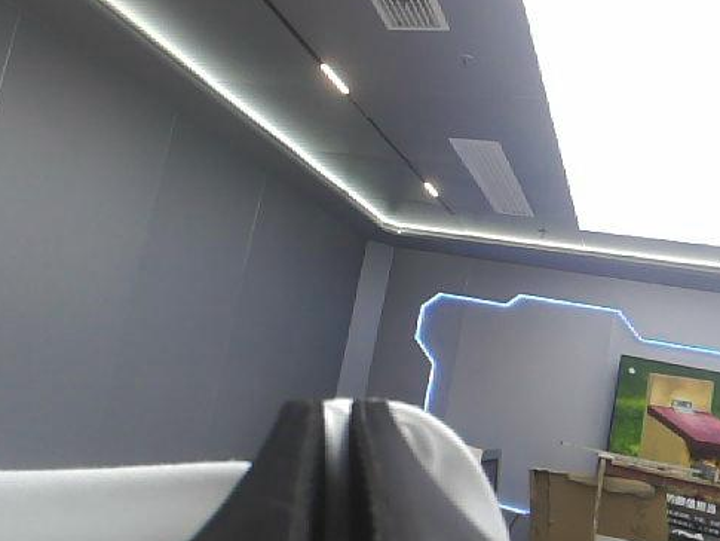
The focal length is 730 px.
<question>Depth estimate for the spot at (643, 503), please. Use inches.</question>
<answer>156.9 in</answer>
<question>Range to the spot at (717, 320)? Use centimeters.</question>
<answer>529.2 cm</answer>
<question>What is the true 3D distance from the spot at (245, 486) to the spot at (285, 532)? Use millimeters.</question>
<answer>12 mm</answer>
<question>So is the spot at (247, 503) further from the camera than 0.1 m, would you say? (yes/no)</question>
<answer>no</answer>
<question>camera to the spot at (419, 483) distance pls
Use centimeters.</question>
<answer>9.1 cm</answer>
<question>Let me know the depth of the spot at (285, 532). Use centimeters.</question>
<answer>8.0 cm</answer>
